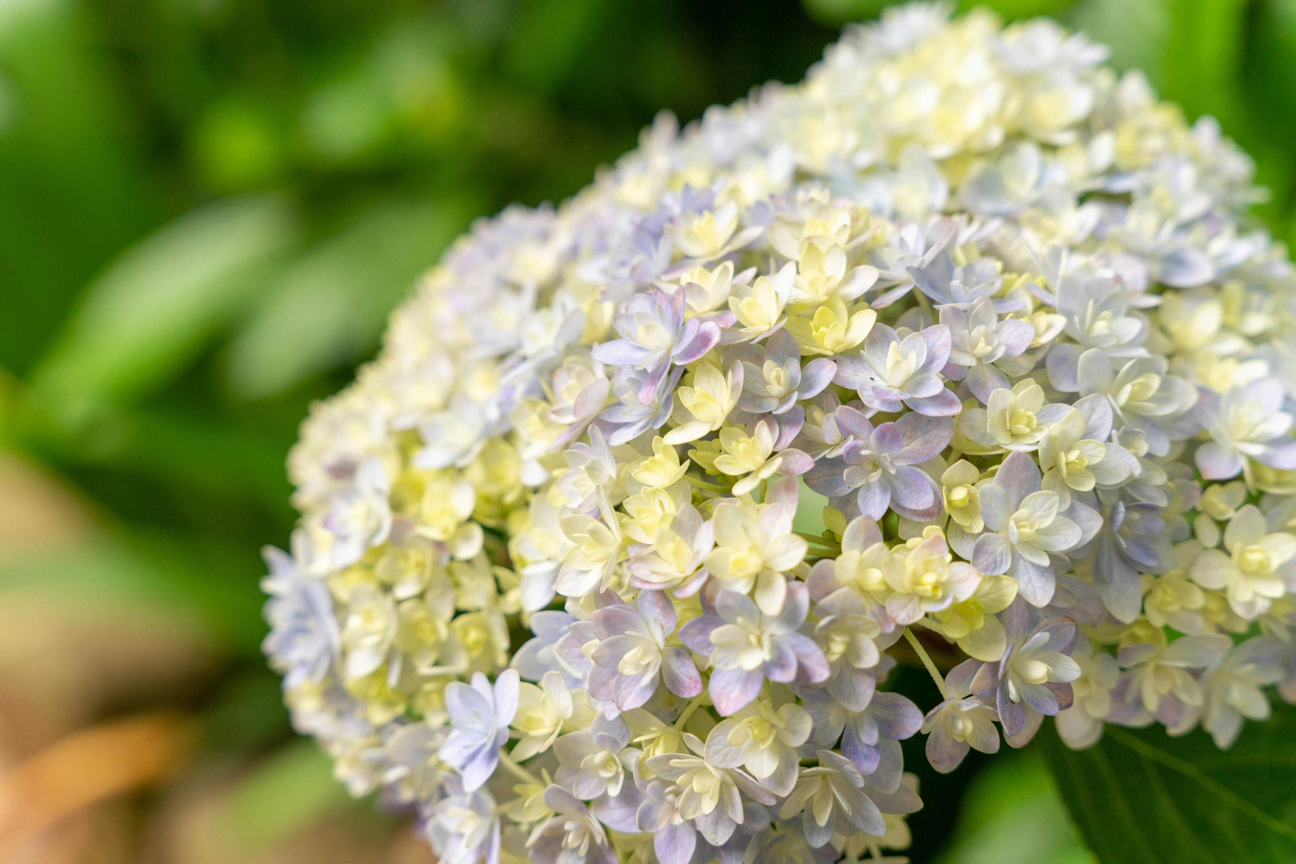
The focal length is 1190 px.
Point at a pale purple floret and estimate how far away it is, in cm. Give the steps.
Location: (885, 465)
Edges: (806, 479), (949, 442)
Apparent size = √((949 - 806)² + (479 - 442)²) = 148 px
True size ≈ 2.0 cm
Distance from the camera = focal length · true size / apparent size = 1190 · 2.0 / 148 = 16.1 cm
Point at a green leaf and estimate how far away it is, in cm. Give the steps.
Location: (162, 303)
Edges: (48, 404), (284, 202)
Apparent size = √((284 - 48)² + (404 - 202)²) = 311 px
True size ≈ 9.9 cm
Distance from the camera = focal length · true size / apparent size = 1190 · 9.9 / 311 = 37.9 cm
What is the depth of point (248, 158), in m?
0.416
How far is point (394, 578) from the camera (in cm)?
18.8
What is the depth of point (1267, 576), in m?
0.171
